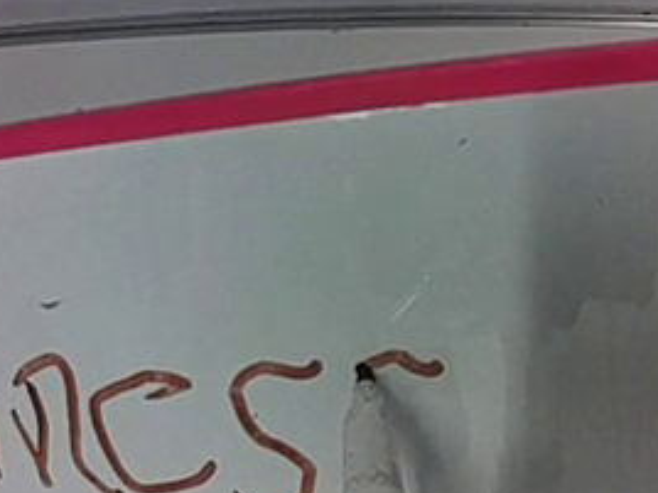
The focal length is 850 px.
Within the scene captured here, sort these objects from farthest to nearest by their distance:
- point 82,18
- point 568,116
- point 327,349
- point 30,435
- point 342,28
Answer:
point 82,18 → point 342,28 → point 30,435 → point 327,349 → point 568,116

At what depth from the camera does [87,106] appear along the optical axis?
60.6 cm

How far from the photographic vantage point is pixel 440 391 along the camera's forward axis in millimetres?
144

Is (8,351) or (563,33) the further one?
(563,33)

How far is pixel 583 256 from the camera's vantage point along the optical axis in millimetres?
130

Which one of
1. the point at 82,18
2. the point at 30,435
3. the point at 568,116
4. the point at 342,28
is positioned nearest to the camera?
the point at 568,116

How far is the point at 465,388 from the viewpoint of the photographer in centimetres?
14.3

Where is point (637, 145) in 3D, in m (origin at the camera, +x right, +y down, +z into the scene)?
(0.047, -0.015, 0.122)

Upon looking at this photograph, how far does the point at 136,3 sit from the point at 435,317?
0.607m

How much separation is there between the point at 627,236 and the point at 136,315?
87mm

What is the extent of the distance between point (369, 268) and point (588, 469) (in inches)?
2.15

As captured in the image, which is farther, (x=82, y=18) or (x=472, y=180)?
(x=82, y=18)

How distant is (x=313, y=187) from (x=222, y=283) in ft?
0.081

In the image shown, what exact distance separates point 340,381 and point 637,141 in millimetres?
65

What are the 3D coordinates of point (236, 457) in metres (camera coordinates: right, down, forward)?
(-0.018, 0.040, 0.159)

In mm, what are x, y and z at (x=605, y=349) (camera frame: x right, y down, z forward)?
(46, 17, 135)

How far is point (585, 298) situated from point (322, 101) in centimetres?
5.3

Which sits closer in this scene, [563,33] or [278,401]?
[278,401]

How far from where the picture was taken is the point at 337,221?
0.137 meters

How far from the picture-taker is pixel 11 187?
148mm

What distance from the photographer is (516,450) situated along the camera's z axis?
0.145 metres

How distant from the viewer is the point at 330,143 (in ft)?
0.433

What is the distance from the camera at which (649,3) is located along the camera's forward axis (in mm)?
522
